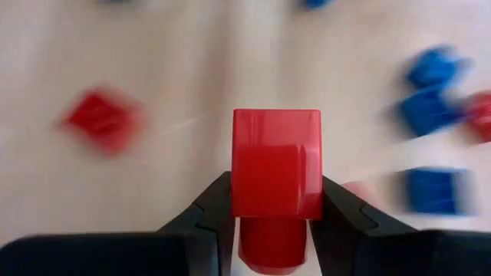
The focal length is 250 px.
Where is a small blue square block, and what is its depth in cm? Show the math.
Pixel: (430, 182)
Opposite edges: (431, 213), (433, 169)
Apparent size = √((433 - 431)² + (213 - 169)²) = 44 px
Physical size ≈ 3.0 cm
Depth = focal length × physical size / apparent size = 250 × 3.0 / 44 = 17.0 cm
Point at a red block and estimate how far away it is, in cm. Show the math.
Pixel: (277, 150)
Opposite edges: (276, 110), (276, 217)
Apparent size = 217 - 110 = 107 px
Physical size ≈ 3.5 cm
Depth = focal length × physical size / apparent size = 250 × 3.5 / 107 = 8.2 cm
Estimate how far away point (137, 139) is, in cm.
16.9
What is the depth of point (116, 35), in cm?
18.8
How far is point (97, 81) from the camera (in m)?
0.18
